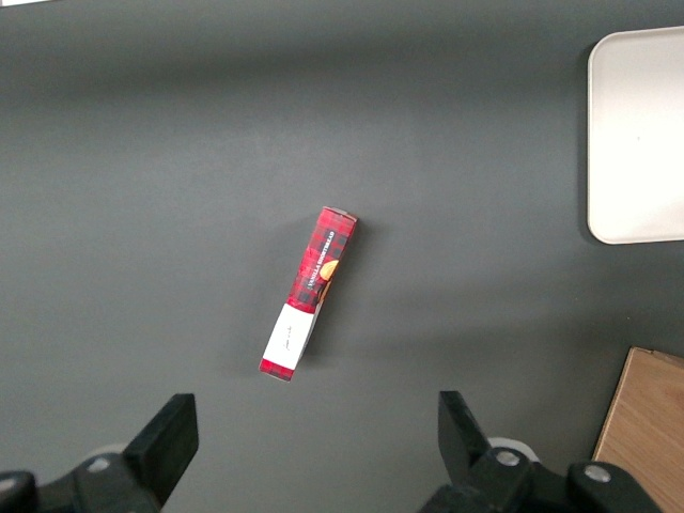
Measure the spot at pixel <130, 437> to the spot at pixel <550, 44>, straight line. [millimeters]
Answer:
It comes to 799 mm.
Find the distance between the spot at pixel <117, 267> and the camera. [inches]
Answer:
22.4 in, roughly.
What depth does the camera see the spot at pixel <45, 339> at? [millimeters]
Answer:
Somewhere near 582 mm.
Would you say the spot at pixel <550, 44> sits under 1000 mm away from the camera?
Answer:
Yes.
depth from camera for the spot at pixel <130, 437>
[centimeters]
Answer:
That's 62.0 cm.
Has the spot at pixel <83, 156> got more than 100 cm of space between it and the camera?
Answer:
No.
